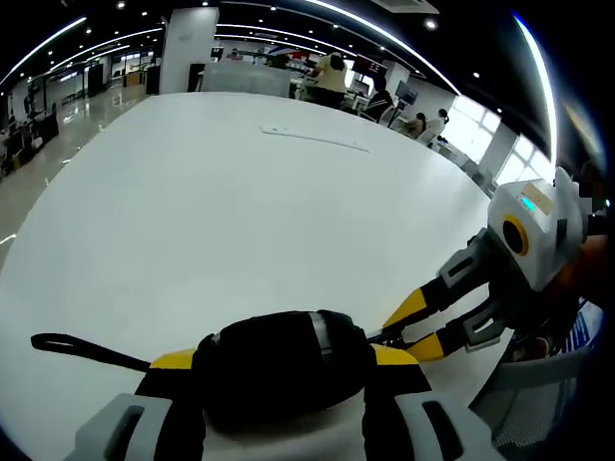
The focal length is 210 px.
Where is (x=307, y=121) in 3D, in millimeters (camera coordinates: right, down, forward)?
(3, -313, 548)

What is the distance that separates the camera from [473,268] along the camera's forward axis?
0.14m

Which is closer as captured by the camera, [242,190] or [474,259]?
[474,259]

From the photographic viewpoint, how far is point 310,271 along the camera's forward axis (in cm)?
19.3

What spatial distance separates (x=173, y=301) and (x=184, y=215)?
0.10m

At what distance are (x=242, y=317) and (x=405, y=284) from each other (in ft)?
0.57

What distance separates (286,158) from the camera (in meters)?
0.34

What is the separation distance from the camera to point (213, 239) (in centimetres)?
18.8

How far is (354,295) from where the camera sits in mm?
187

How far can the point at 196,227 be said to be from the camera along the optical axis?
19.3 centimetres

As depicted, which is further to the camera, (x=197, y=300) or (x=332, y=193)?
(x=332, y=193)

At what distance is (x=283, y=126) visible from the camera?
467 mm

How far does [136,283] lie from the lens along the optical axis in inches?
5.20

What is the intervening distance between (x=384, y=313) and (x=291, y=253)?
10.8 cm

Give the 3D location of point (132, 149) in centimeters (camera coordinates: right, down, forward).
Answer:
(-32.1, -16.3, 27.2)

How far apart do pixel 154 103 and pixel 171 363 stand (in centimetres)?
85.7

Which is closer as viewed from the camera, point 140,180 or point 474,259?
point 474,259
